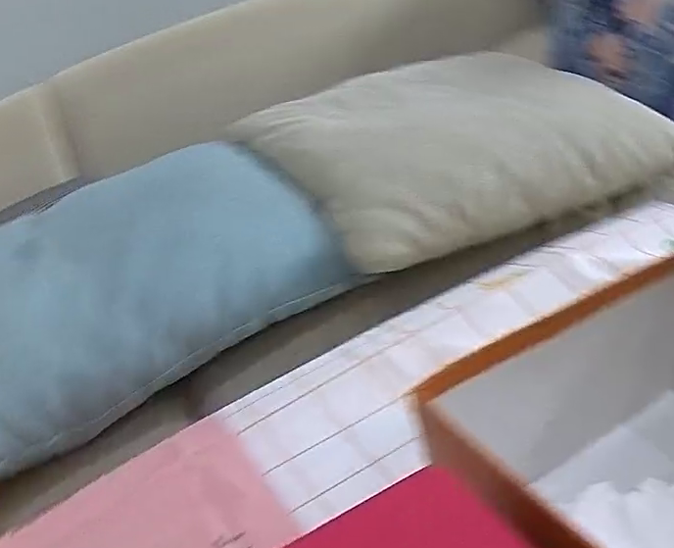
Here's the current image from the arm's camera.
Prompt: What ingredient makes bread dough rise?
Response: Yeast

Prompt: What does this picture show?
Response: It shows a pale sofa with cushions on it, behind a white surface with thin lines that holds an open orange-edged box and some pink and red items.

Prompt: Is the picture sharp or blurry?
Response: The picture is somewhat blurry, with soft edges throughout.

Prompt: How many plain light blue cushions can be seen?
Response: There is one plain light blue cushion.

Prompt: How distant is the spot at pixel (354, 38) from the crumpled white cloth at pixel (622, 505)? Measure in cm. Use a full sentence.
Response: Measured in 3D, the distance from the crumpled white cloth at pixel (622, 505) to the spot at pixel (354, 38) is 116.0 cm.

